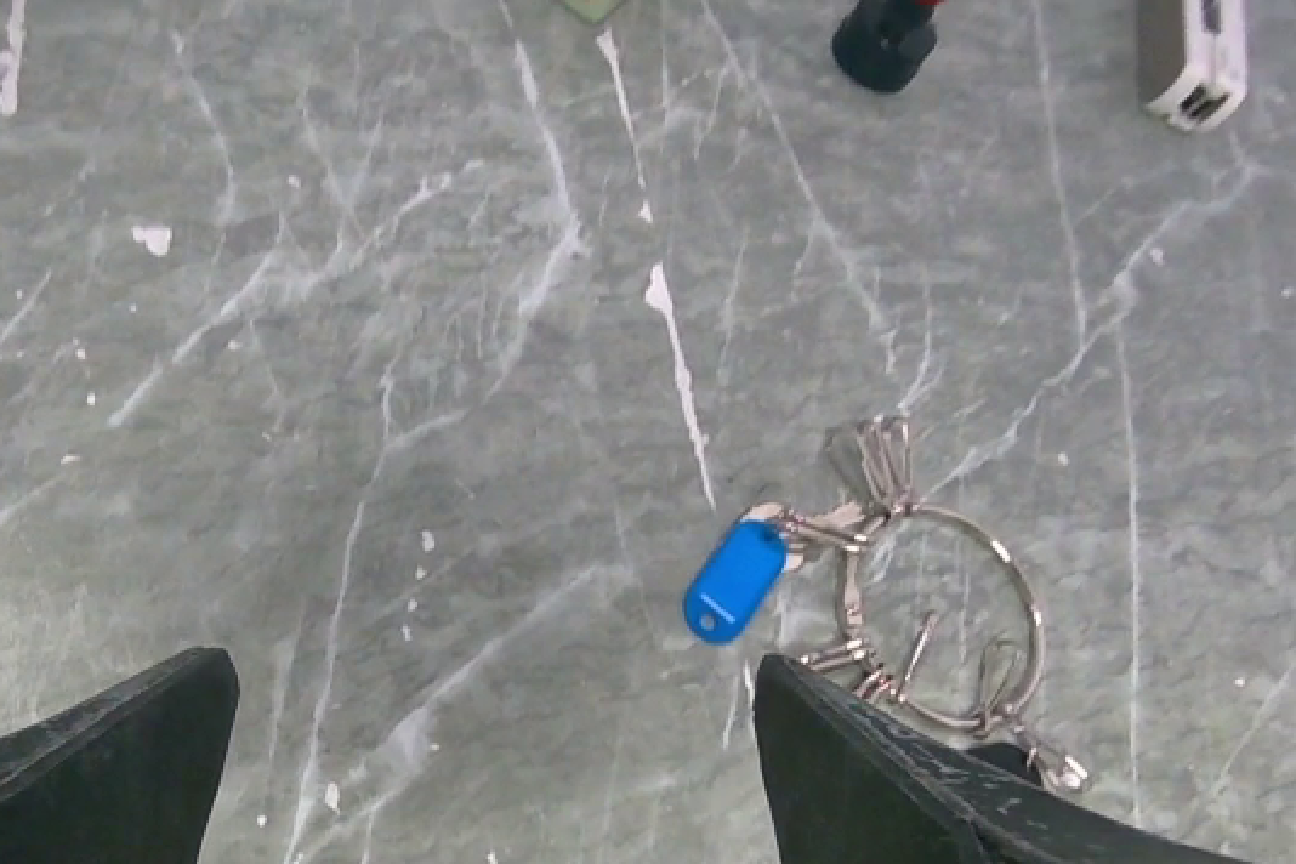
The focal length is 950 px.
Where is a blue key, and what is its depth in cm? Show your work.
Pixel: (743, 566)
Opposite edges: (706, 562), (762, 600)
Size in the image = sqrt((762 - 706)^2 + (600 - 562)^2) = 68 px
Real size ≈ 2.3 cm
Distance = focal length * real size / size in the image = 950 * 2.3 / 68 = 32.1 cm
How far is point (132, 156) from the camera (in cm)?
31.8
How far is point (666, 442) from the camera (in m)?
0.334
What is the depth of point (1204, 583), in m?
0.378
